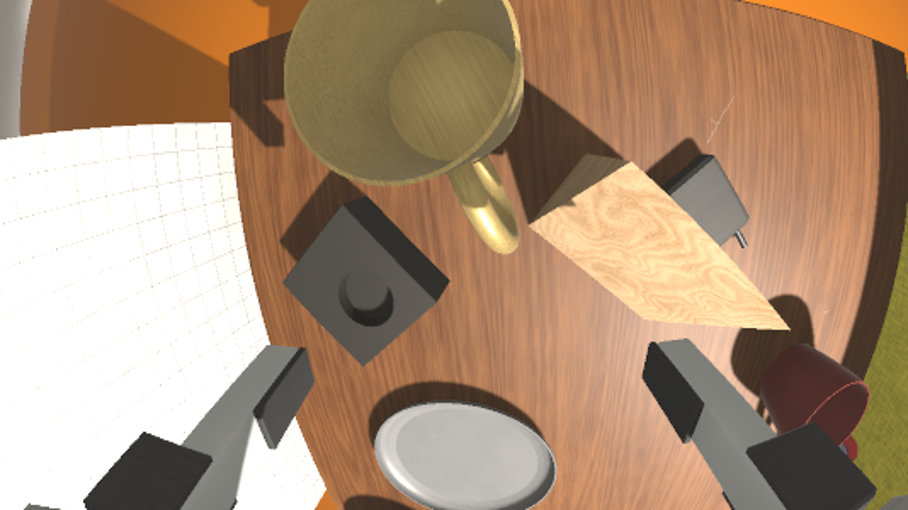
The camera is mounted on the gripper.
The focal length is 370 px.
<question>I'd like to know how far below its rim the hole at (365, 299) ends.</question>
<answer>0.4 inches.</answer>
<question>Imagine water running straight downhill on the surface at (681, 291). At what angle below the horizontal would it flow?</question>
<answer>62°.</answer>
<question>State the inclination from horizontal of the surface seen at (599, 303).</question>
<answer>0°.</answer>
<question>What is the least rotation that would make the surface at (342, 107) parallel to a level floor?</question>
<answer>89°.</answer>
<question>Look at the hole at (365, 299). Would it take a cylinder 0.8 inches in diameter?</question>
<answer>Yes.</answer>
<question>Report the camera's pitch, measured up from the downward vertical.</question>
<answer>21°.</answer>
